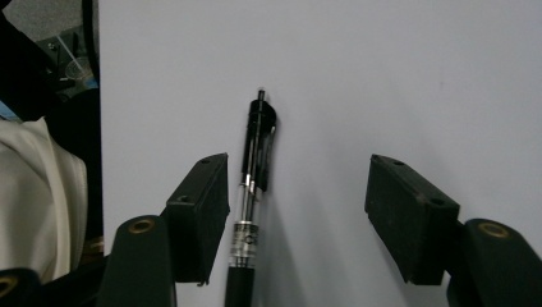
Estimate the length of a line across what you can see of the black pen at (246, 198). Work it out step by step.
True span ≈ 1.0 cm
Endpoints: (238, 197), (259, 200)
Span in pixels = √((259 - 238)² + (200 - 197)²) = 21 px
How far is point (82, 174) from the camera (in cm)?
25.0
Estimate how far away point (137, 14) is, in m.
0.210
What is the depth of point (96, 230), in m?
0.239
